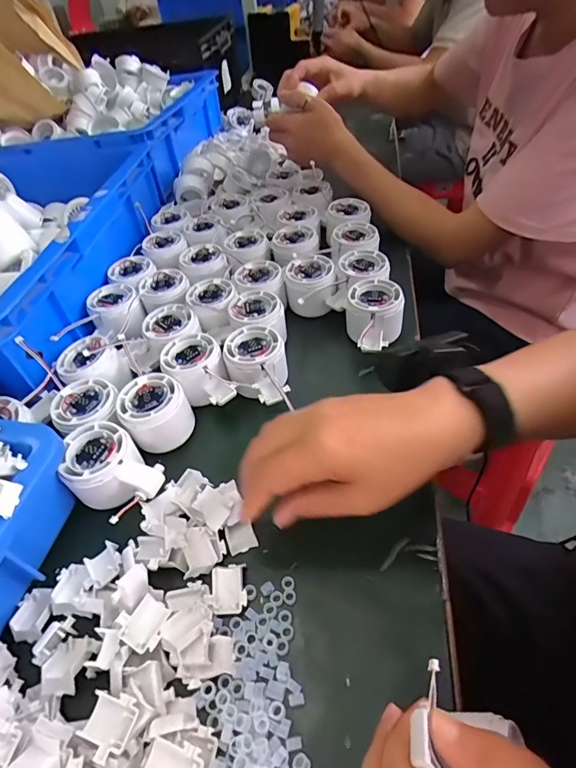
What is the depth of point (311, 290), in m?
0.47
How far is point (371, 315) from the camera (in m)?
0.41
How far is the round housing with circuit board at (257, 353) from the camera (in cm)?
41.5
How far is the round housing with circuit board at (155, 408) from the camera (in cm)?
38.6
